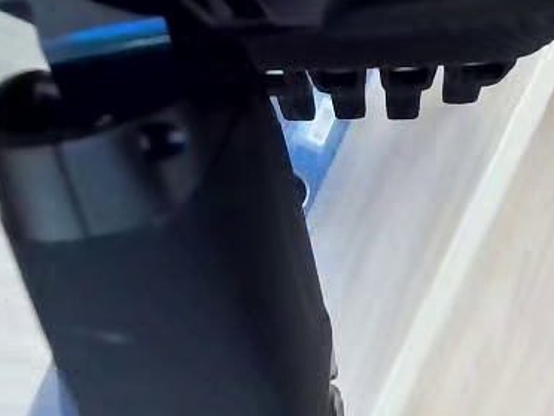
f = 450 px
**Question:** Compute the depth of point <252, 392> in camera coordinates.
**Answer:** 6.8 centimeters

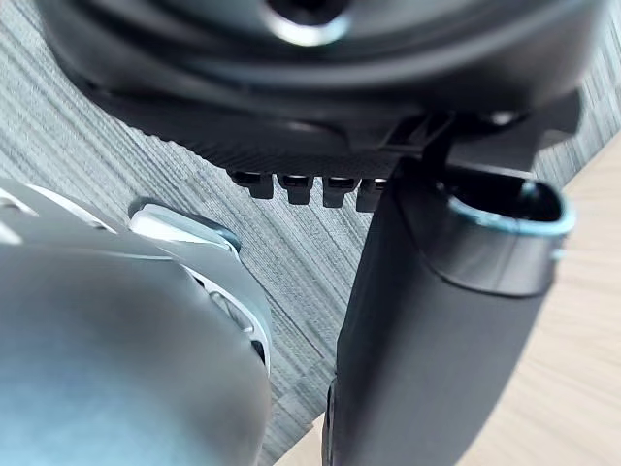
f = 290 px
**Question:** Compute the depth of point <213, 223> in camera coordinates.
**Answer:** 53.3 centimeters

